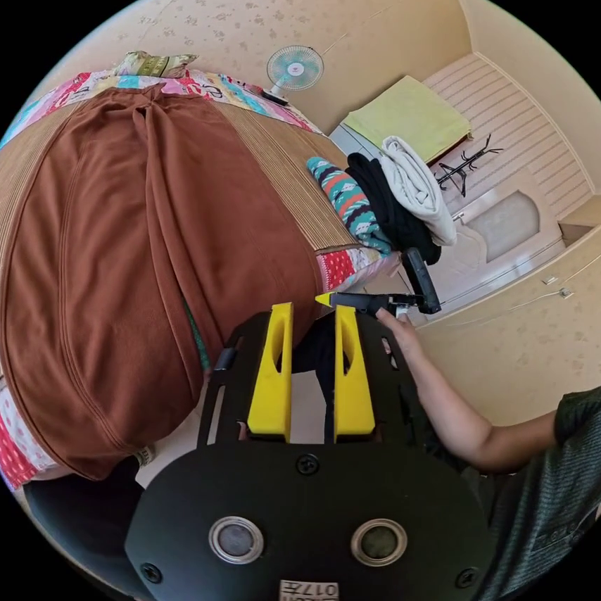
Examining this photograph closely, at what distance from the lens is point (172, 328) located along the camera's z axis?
0.577 feet

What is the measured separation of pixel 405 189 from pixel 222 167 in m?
0.467

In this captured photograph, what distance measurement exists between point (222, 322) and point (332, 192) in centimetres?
49.5

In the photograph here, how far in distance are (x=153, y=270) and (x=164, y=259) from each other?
0.020 m

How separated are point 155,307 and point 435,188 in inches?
23.82

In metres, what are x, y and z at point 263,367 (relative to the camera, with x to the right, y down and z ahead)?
(-0.016, 0.028, 0.082)

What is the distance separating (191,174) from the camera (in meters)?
0.279

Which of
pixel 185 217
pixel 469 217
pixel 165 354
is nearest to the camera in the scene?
pixel 165 354

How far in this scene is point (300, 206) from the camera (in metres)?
0.442

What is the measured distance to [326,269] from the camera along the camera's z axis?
379mm

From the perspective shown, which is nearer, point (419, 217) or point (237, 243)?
point (237, 243)

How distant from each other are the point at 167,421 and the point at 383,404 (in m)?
0.238

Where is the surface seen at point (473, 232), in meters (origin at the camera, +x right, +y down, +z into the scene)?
(1.790, -0.746, 1.519)

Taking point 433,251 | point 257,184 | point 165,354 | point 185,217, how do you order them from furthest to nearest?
point 433,251
point 257,184
point 185,217
point 165,354

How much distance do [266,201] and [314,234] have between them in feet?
0.392

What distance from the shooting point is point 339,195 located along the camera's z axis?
517 mm

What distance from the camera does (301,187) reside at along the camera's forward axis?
49.9 centimetres

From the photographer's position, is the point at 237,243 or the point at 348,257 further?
the point at 348,257

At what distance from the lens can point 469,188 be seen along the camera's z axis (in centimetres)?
135.8

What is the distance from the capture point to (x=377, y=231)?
0.495 meters

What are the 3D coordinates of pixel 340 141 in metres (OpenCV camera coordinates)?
(0.378, -1.676, 1.671)

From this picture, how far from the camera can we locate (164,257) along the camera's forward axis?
7.84 inches
